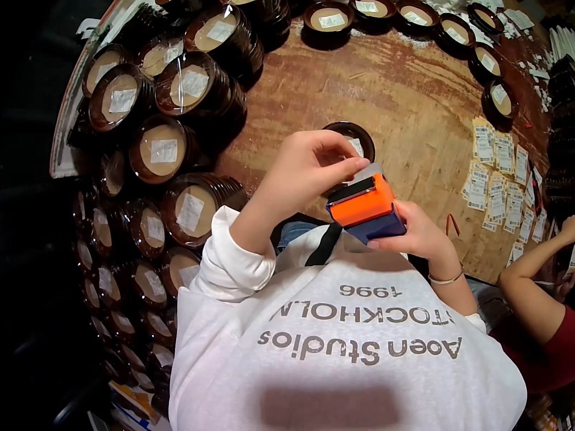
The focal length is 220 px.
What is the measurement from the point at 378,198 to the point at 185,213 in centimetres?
39.8

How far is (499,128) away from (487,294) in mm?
562

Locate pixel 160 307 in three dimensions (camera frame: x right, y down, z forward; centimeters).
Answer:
(-35.0, 23.9, 48.4)

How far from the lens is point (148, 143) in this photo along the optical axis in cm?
40.4

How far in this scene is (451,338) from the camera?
15.6cm

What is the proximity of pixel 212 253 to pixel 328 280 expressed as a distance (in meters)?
0.146

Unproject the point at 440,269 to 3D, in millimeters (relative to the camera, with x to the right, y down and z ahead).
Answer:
(212, 78, 248)

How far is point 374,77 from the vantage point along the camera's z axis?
0.503 meters

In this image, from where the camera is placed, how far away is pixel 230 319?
0.763ft

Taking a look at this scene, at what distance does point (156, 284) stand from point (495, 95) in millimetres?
1166

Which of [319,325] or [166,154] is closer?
[319,325]

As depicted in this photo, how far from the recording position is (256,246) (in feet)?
0.827

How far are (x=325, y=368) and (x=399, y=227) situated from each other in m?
0.182

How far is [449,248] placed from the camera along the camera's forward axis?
233 millimetres

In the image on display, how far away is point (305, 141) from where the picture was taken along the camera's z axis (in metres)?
0.194

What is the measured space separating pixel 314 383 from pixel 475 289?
0.643m

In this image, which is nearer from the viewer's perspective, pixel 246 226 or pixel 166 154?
pixel 246 226

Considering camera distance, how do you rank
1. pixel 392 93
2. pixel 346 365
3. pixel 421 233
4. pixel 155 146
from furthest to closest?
pixel 392 93
pixel 155 146
pixel 421 233
pixel 346 365

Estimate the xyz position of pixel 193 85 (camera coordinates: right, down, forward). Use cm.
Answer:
(-21.2, -27.4, 38.4)

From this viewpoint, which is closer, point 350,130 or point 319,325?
point 319,325

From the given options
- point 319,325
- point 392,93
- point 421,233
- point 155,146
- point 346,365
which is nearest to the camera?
point 346,365

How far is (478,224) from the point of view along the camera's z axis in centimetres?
49.9

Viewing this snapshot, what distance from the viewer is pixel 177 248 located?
432 mm
